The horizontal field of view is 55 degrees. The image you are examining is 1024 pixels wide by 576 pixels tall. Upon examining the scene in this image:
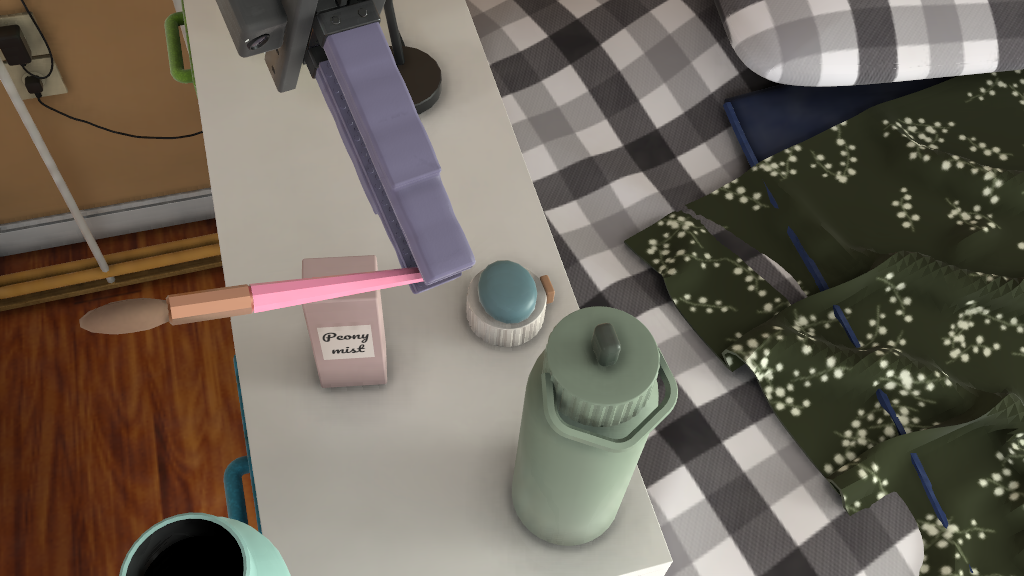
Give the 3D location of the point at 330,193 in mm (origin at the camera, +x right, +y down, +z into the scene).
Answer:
(-173, -90, 930)

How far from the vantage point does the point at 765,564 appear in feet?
3.203

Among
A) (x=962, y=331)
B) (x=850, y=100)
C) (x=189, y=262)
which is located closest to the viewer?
(x=962, y=331)

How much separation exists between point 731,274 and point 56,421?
1266mm

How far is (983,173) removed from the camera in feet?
3.865

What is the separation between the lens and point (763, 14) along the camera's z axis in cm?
122.2

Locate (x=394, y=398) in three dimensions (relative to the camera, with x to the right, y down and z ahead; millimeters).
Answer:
(-98, 92, 816)

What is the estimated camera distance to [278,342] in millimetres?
839

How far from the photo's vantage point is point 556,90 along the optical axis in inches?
51.87

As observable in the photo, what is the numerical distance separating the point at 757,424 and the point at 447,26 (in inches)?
21.58

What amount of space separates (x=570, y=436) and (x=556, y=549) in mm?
211

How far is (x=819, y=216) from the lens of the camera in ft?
3.882

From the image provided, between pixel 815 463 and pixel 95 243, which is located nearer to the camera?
pixel 815 463

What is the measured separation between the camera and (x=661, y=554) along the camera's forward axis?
2.481 ft

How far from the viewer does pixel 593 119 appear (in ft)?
4.261

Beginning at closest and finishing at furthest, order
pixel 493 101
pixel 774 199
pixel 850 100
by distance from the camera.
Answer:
pixel 493 101, pixel 774 199, pixel 850 100

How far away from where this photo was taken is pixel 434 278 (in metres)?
0.435

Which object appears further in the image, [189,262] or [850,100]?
[189,262]

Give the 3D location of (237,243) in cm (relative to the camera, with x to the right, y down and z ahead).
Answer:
(-25.1, -4.1, 89.3)

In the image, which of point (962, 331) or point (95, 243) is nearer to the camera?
point (962, 331)

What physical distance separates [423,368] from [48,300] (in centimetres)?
134.1

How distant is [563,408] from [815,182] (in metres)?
0.746

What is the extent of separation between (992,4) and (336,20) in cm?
108.7
